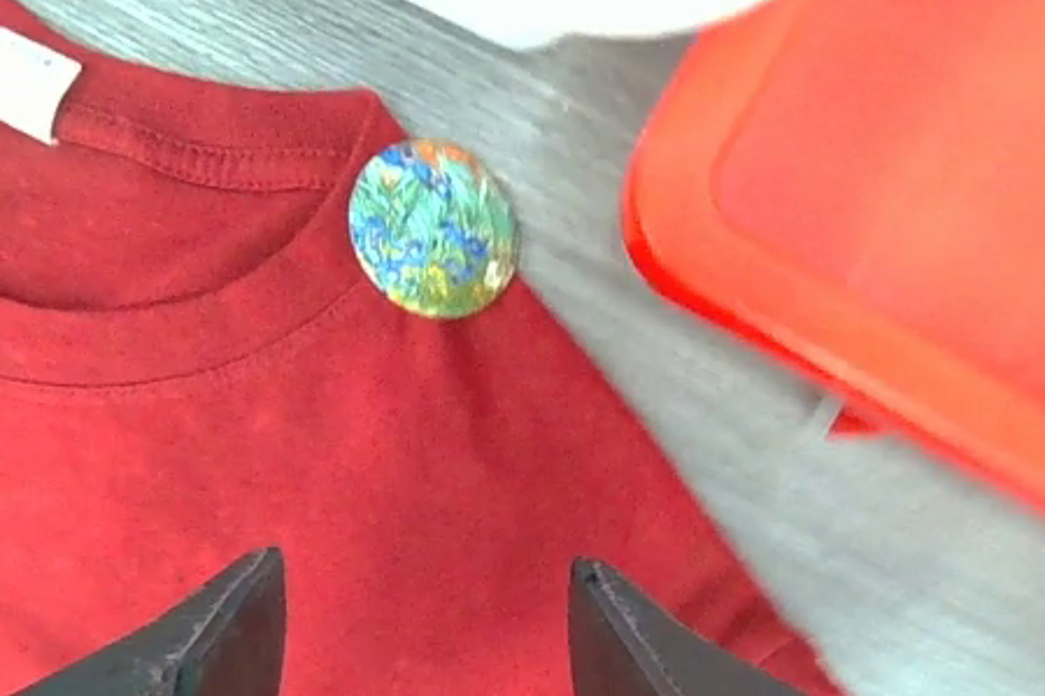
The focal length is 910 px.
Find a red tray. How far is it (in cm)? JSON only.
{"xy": [950, 194], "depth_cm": 22.3}
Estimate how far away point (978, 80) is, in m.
0.223
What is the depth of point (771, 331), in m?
0.150
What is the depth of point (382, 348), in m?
0.223
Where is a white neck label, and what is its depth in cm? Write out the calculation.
Pixel: (19, 82)
Edge pixels: (2, 122), (40, 45)
Span in the image = √((40 - 2)² + (122 - 45)²) = 86 px
Physical span ≈ 2.1 cm
Depth = focal length · physical span / span in the image = 910 · 2.1 / 86 = 22.2 cm
